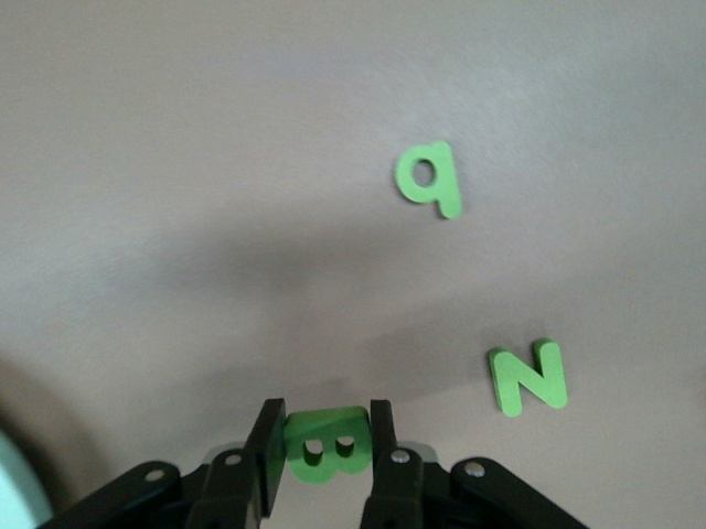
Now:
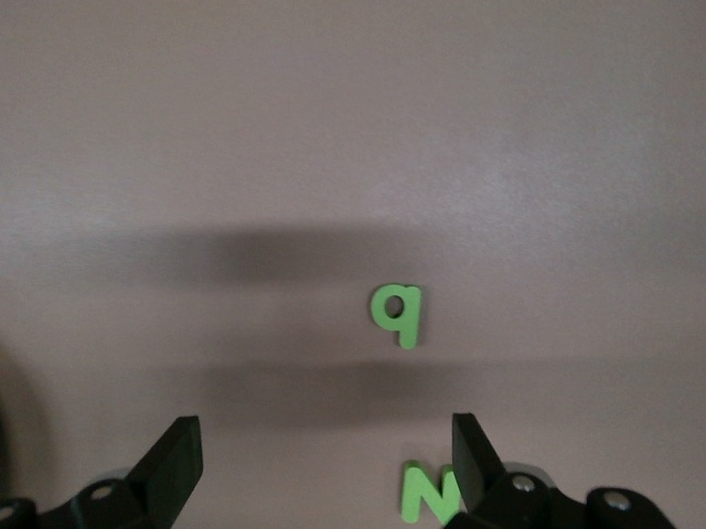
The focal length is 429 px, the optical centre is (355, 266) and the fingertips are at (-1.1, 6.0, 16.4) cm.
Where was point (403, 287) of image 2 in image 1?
[427, 146]
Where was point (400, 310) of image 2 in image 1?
[432, 174]
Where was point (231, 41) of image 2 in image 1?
out of view
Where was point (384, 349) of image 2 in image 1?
[428, 229]
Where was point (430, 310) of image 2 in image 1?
[466, 163]
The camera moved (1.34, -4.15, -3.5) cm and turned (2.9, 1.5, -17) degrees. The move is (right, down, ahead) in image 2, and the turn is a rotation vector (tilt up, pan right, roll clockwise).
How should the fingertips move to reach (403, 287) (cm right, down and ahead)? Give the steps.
In image 1: (427, 146)
Lens distortion: small
Corrected for the turn = (427, 146) rotated by (-2.9, -1.5, 17) degrees = (443, 193)
Parallax in y = 193 - 287 = -94 px
Pixels from centre = 193 - 266 = -73 px
Depth = (focal length * move down - pixels from centre * move ahead) / parallax = (429 * (-4.15) - (-73) * (-3.5)) / (-94) = (-1780.35 - 255.5) / (-94) = -2035.85 / (-94) = 21.7 cm
Right of the camera = (x - centre x) * depth / focal length = (403 - 355) * 21.7 / 429 = 2.4 cm
Down from the camera = (y - centre y) * depth / focal length = (287 - 266) * 21.7 / 429 = 1.1 cm
From the fingertips = (right, down, depth) - fingertips = (2.4, 1.1, 21.7) - (-1.1, 6.0, 16.4) = (3.5, -4.9, 5.3) cm
Between the fingers? no
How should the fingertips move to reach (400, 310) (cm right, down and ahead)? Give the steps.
In image 1: (432, 174)
Lens distortion: small
Corrected for the turn = (432, 174) rotated by (-2.9, -1.5, 17) degrees = (440, 221)
Parallax in y = 221 - 310 = -89 px
Pixels from centre = 221 - 266 = -45 px
Depth = (focal length * move down - pixels from centre * move ahead) / parallax = (429 * (-4.15) - (-45) * (-3.5)) / (-89) = (-1780.35 - 157.5) / (-89) = -1937.85 / (-89) = 21.8 cm
Right of the camera = (x - centre x) * depth / focal length = (400 - 355) * 21.8 / 429 = 2.3 cm
Down from the camera = (y - centre y) * depth / focal length = (310 - 266) * 21.8 / 429 = 2.2 cm
From the fingertips = (right, down, depth) - fingertips = (2.3, 2.2, 21.8) - (-1.1, 6.0, 16.4) = (3.4, -3.8, 5.4) cm
Between the fingers? no
